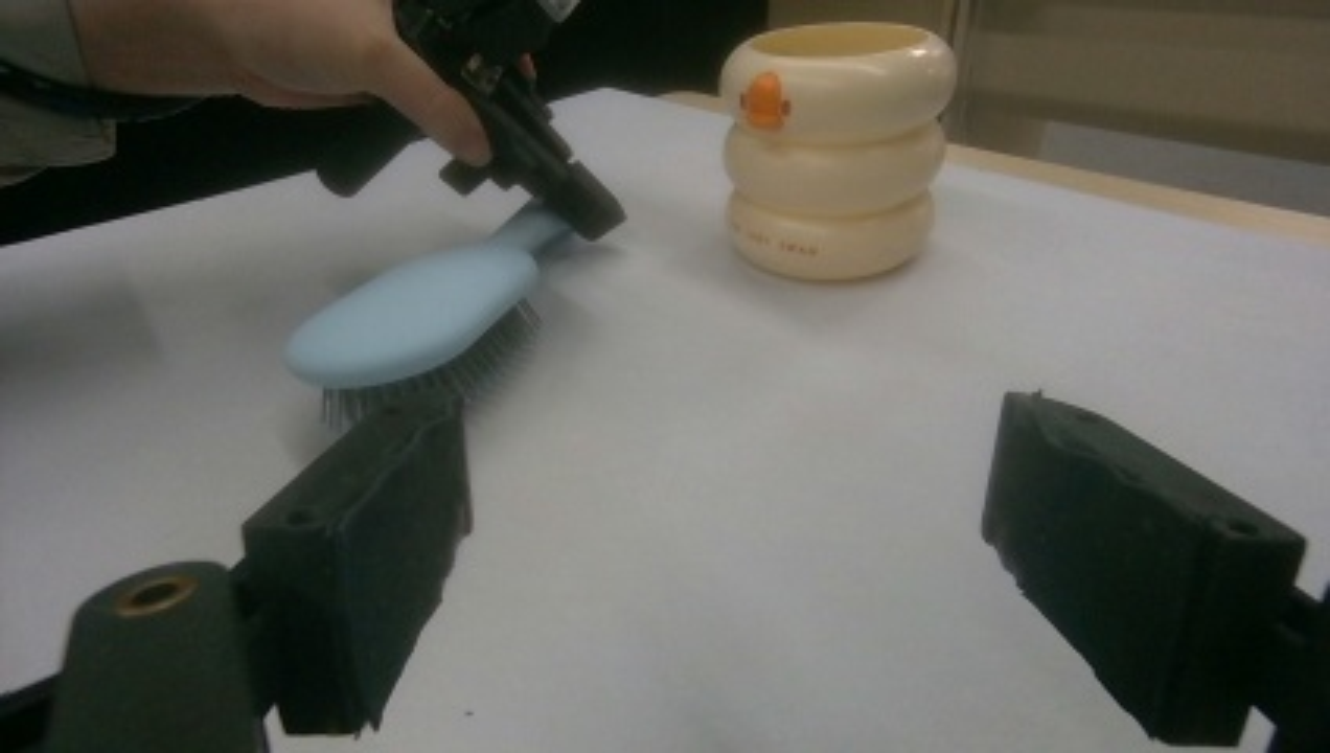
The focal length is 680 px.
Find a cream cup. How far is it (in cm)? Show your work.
Location: (839, 158)
Endpoints: (726, 152), (945, 152)
Apparent size = 945 - 726 = 219 px
True size ≈ 9.8 cm
Distance = focal length · true size / apparent size = 680 · 9.8 / 219 = 30.4 cm
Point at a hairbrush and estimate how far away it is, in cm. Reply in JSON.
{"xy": [415, 309], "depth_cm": 24.6}
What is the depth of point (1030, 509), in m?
0.088
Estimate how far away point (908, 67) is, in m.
0.273
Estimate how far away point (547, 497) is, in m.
0.224
